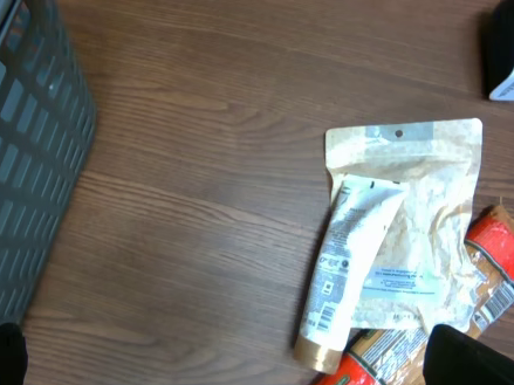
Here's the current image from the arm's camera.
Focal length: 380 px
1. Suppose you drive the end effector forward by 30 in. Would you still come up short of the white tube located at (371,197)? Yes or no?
No.
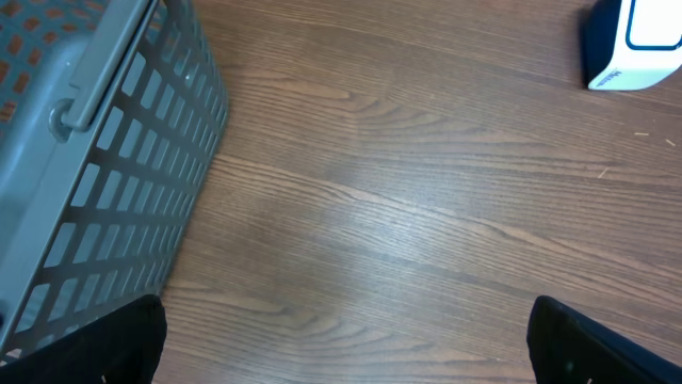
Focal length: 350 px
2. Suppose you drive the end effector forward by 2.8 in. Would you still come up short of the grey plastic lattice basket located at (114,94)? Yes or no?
Yes.
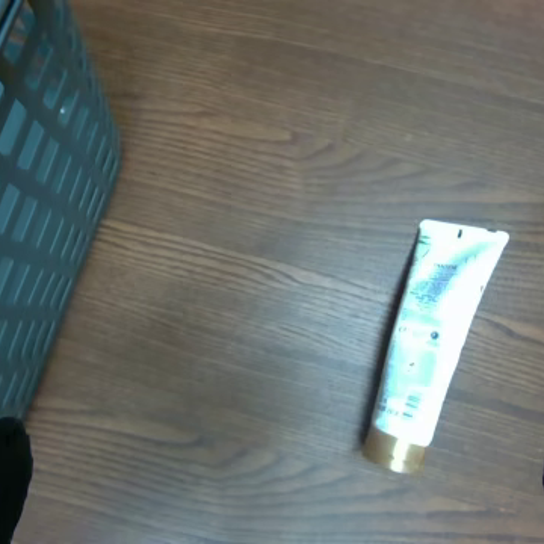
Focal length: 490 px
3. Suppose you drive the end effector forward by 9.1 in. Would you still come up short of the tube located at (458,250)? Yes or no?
Yes.
